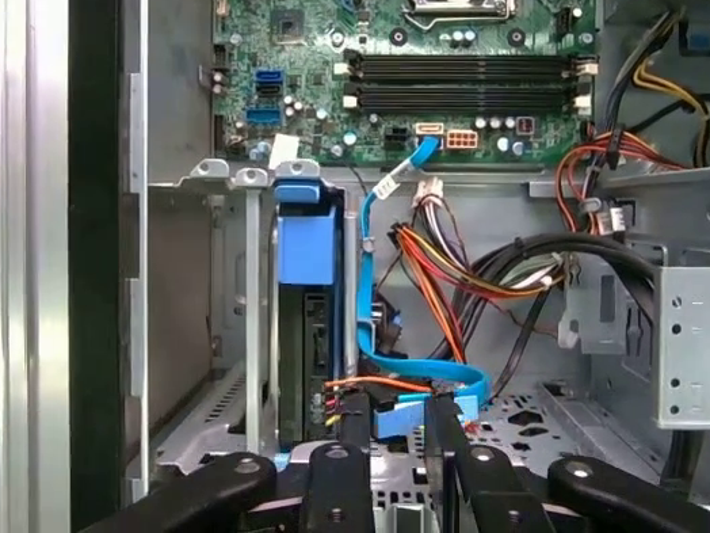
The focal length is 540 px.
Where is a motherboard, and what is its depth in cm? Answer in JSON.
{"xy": [390, 14], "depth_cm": 34.5}
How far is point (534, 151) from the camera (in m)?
0.342
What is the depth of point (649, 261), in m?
0.269
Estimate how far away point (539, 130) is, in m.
0.340
